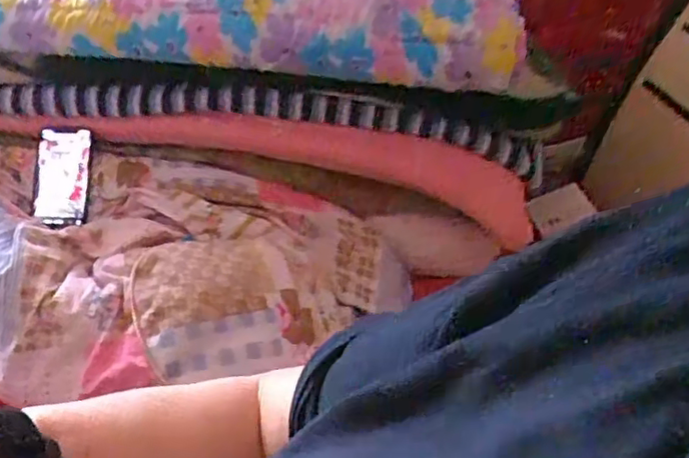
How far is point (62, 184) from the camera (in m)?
0.793
